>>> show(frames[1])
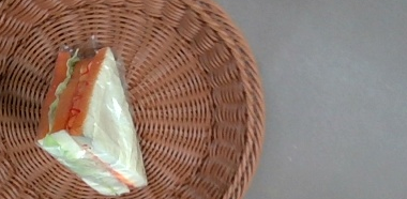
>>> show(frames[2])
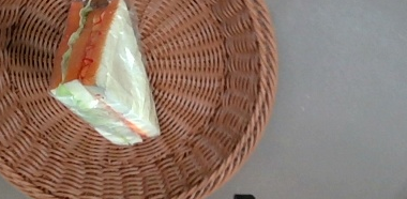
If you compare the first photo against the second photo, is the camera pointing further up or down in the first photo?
up
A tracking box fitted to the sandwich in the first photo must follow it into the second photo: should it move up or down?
up
